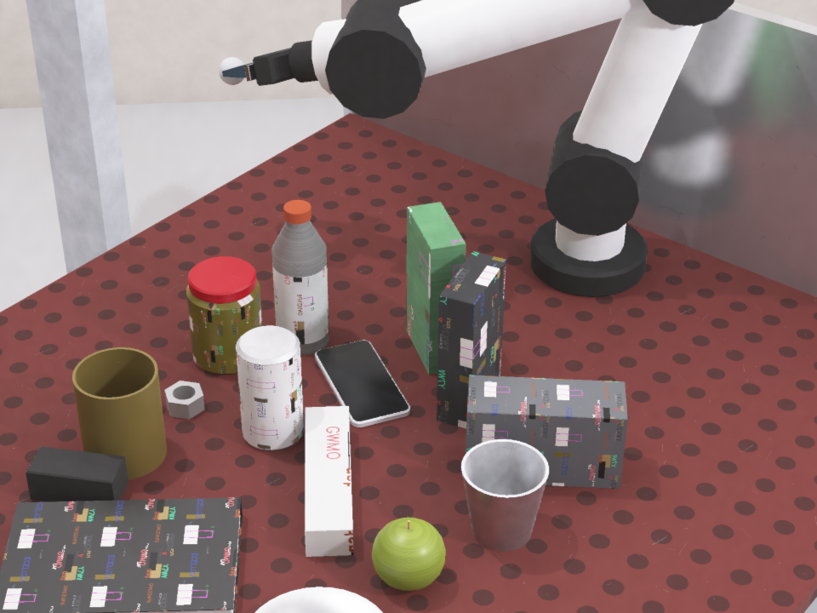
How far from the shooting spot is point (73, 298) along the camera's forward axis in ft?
6.096

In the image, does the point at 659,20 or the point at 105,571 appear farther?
the point at 659,20

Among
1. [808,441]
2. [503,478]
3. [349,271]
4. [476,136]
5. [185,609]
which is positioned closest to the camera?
[185,609]

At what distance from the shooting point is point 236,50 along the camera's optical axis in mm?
3842

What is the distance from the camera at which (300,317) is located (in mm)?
1737

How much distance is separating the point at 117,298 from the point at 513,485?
0.590m

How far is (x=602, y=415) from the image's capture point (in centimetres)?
153.4

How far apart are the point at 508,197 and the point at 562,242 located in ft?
0.655

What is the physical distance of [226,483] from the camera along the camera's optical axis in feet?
5.212

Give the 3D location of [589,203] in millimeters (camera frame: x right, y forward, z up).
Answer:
(212, 1800, 121)

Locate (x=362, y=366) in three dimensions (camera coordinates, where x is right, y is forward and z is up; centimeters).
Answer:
(-5.2, 173.7, -6.8)

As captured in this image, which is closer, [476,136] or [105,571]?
[105,571]

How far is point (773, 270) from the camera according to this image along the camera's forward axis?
6.201 feet

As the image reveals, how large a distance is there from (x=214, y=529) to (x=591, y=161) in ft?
2.024

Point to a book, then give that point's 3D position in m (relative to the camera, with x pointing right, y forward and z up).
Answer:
(122, 557), at (-0.272, 1.465, -0.239)

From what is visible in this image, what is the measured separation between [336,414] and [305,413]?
32 millimetres

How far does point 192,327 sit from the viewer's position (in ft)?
5.624

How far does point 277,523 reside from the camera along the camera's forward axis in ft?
5.054

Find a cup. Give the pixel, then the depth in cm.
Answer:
(505, 478), 153.6 cm
